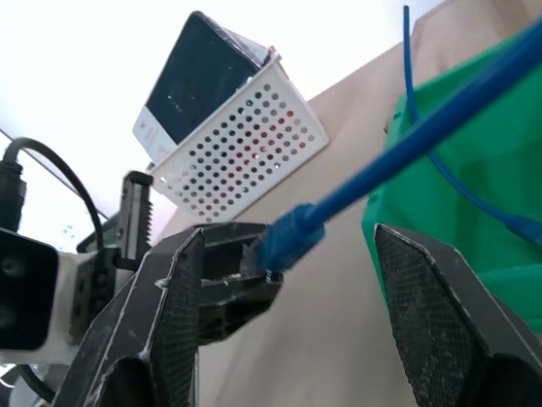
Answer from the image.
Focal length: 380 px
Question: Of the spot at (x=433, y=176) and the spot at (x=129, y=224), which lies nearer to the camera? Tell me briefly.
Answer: The closer one is the spot at (x=129, y=224).

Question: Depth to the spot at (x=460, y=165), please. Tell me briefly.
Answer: It's 286 mm away.

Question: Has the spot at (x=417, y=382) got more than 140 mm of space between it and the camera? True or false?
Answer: False

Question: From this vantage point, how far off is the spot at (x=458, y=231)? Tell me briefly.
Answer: Around 243 mm.

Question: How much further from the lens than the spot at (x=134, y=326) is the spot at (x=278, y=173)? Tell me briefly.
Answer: The spot at (x=278, y=173) is farther by 466 mm.

